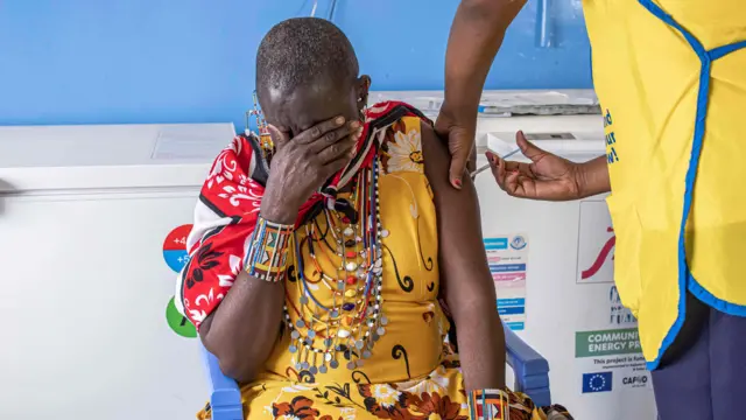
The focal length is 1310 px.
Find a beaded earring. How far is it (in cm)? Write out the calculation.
Pixel: (261, 130)
Edge pixels: (254, 91), (269, 159)
Size in pixels = sqrt((269 - 254)**2 + (159 - 91)**2) = 70 px
Physical size ~ 11.0 cm
Depth = focal length * physical size / size in pixels = 1310 * 11.0 / 70 = 205.9 cm
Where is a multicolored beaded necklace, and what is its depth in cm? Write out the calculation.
Pixel: (345, 288)
Edge pixels: (322, 372), (373, 160)
Size in pixels = sqrt((373 - 322)**2 + (372 - 160)**2) = 218 px
Physical size ~ 34.6 cm
Depth = focal length * physical size / size in pixels = 1310 * 34.6 / 218 = 207.9 cm
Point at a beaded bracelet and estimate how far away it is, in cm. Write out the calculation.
Pixel: (268, 251)
Edge pixels: (262, 279), (274, 223)
Size in pixels = sqrt((274 - 262)**2 + (279 - 223)**2) = 57 px
Physical size ~ 8.6 cm
Depth = focal length * physical size / size in pixels = 1310 * 8.6 / 57 = 197.6 cm
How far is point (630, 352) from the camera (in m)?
2.79
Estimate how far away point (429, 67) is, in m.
3.03
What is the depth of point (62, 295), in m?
2.55
